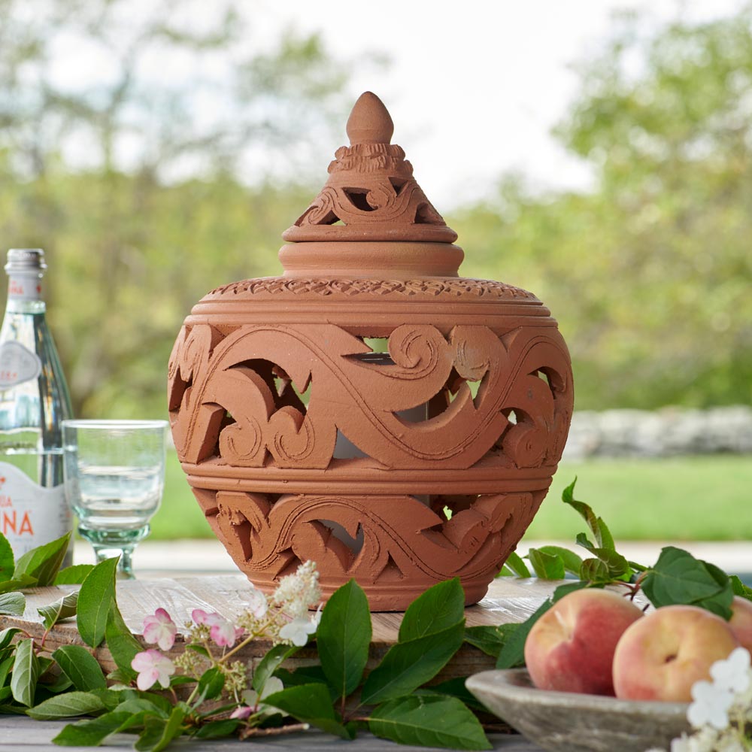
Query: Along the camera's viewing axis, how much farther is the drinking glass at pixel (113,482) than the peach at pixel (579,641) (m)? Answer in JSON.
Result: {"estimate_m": 0.47}
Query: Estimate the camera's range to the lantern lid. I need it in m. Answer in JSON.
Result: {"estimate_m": 1.36}
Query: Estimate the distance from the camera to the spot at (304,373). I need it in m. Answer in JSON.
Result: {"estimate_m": 1.25}
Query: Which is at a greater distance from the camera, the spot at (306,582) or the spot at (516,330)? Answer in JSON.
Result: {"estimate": "spot at (516,330)"}
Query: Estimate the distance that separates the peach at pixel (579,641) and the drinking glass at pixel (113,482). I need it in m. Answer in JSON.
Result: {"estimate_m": 0.59}
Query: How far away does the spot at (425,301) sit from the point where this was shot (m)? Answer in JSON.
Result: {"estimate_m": 1.27}
